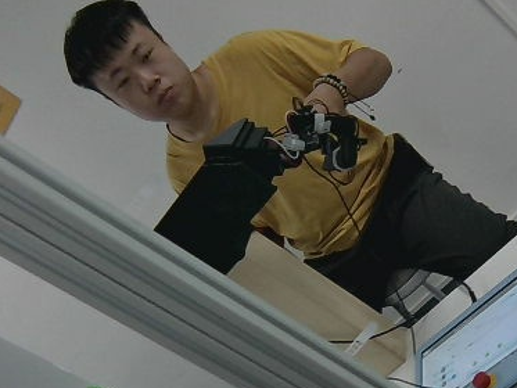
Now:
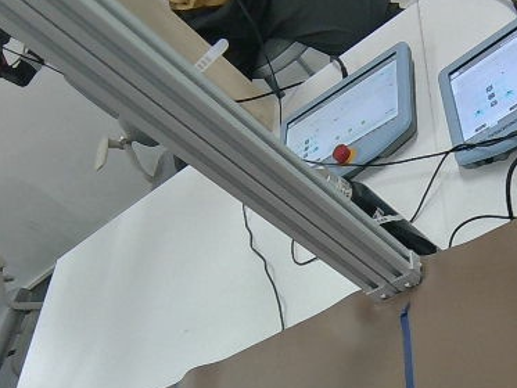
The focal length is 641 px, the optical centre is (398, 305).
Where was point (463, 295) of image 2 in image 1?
out of view
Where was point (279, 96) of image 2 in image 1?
[410, 325]
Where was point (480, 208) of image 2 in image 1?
out of view
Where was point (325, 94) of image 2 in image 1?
[456, 320]
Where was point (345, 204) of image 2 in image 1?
out of view
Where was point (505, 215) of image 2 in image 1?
out of view
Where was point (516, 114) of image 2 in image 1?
out of view
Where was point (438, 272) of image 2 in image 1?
out of view
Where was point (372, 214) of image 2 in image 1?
out of view
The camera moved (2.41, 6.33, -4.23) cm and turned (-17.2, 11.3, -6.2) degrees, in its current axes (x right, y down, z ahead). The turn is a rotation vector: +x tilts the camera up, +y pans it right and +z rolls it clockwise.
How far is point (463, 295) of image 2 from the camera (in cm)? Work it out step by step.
In image 1: out of view, so can't triangulate
Depth ≈ 65.4 cm
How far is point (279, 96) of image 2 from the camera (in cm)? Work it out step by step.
In image 1: (410, 325)
Lens distortion: small
Without the rotation = (410, 325) rotated by (17.2, -11.3, 6.2) degrees = (288, 121)
Shift in y = 121 - 96 = 25 px
Pixels from centre = 121 - 305 = -184 px
Depth = (focal length · move down - pixels from centre · move ahead) / shift = (641 · 6.33 - (-184) · (-4.23)) / 25 = (4057.53 - 778.32) / 25 = 3279.21 / 25 = 131.2 cm
